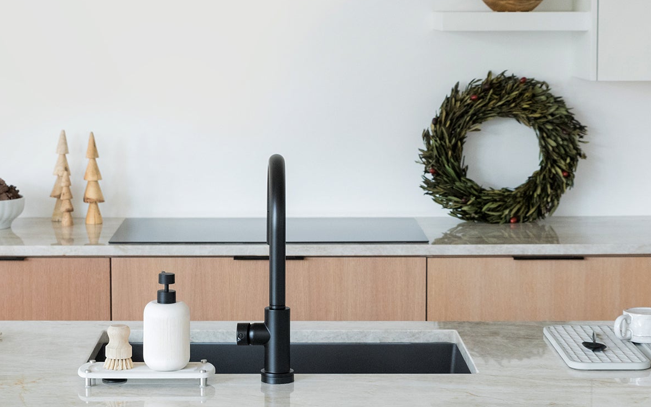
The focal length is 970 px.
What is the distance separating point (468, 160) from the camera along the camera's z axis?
375 centimetres

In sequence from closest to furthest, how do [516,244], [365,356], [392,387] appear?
[392,387], [365,356], [516,244]

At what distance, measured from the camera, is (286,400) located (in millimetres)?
1684

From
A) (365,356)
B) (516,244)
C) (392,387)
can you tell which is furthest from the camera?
(516,244)

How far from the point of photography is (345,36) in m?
3.71

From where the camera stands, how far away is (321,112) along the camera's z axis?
3.75 metres

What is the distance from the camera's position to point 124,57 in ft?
12.2

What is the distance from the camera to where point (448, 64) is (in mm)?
3725

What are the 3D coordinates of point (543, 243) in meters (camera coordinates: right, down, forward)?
(0.72, 0.13, 3.21)

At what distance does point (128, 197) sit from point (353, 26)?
1089 millimetres

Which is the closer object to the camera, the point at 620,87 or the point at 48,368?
the point at 48,368

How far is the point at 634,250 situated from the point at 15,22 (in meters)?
2.41

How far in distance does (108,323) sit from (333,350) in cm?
51

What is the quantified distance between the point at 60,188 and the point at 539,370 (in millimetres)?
2290

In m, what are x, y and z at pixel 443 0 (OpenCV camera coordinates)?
(0.45, -0.78, 3.69)

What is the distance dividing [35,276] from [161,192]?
706 millimetres

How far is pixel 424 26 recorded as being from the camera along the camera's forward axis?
12.2 feet

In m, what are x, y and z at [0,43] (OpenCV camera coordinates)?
(-1.23, -0.61, 3.70)

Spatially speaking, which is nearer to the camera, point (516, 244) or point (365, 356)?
point (365, 356)

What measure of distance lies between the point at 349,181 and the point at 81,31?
117 centimetres

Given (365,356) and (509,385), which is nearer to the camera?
(509,385)

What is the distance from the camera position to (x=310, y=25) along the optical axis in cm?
371

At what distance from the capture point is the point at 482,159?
148 inches
